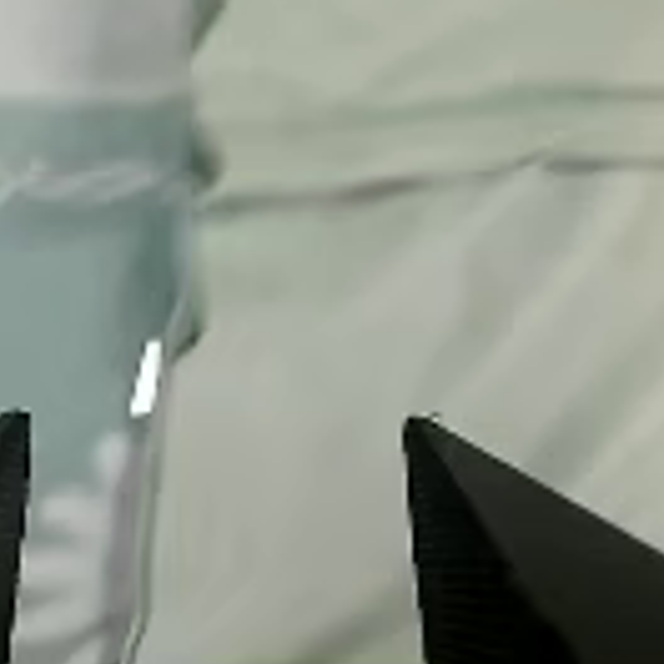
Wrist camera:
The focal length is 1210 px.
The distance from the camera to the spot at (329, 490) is 13 in.
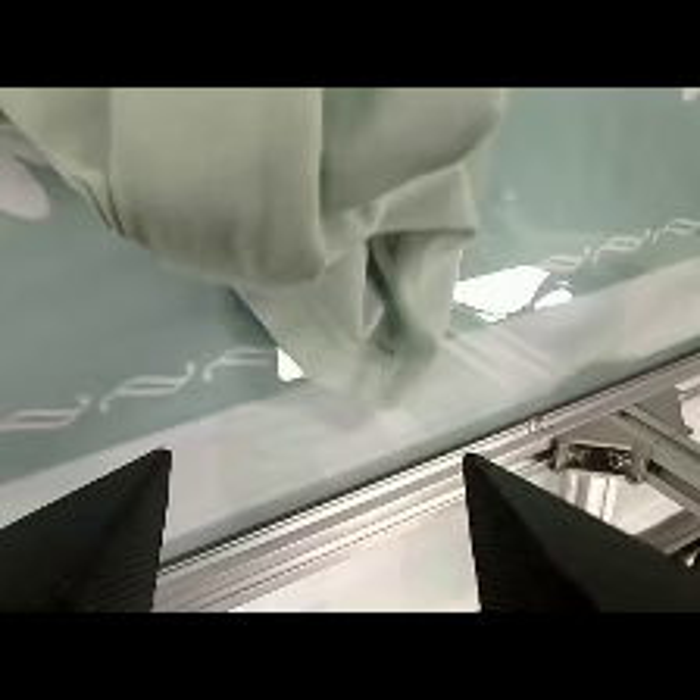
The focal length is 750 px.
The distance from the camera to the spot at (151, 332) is 10 in.
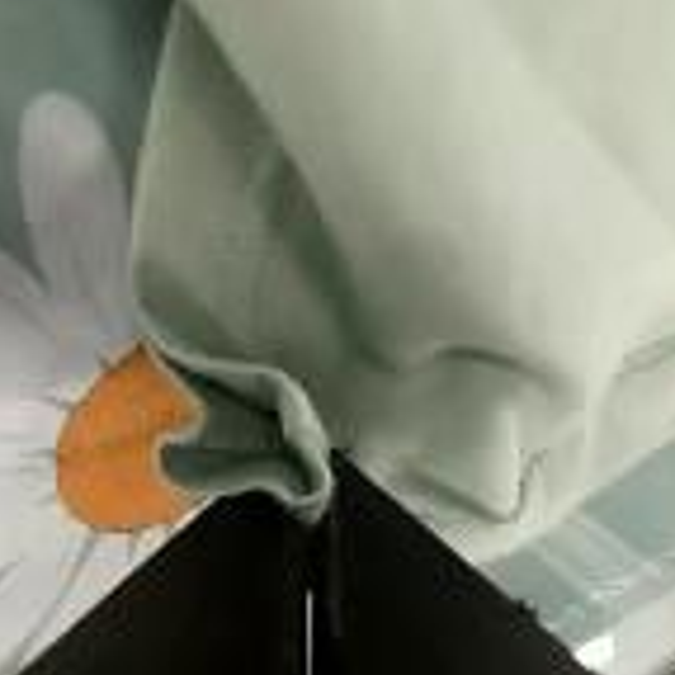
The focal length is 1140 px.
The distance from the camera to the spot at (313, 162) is 7 in.
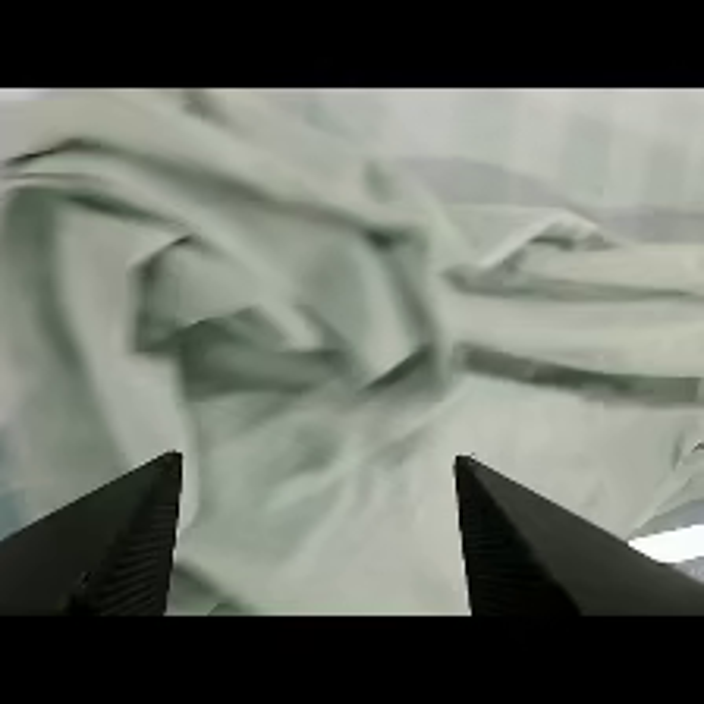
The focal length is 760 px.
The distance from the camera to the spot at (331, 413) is 13 in.
